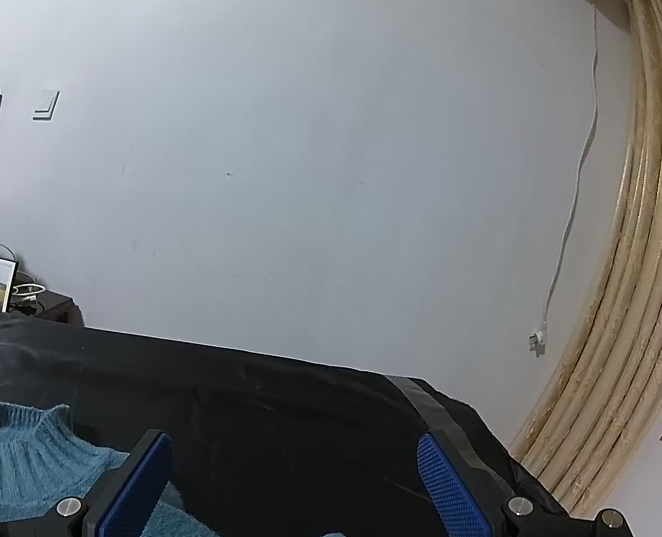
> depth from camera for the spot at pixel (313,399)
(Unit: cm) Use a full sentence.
The scene depth at the spot at pixel (313,399) is 37.3 centimetres.
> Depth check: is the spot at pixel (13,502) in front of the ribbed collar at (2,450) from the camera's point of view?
yep
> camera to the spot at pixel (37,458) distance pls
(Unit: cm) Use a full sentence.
The camera's distance to the spot at pixel (37,458) comes out to 14.1 centimetres.
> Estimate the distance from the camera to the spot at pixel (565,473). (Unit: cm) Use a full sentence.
Relative to the camera, the spot at pixel (565,473) sits at a depth of 80.7 centimetres.
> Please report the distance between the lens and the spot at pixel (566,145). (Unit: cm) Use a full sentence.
From the lens, the spot at pixel (566,145) is about 90.6 centimetres away.
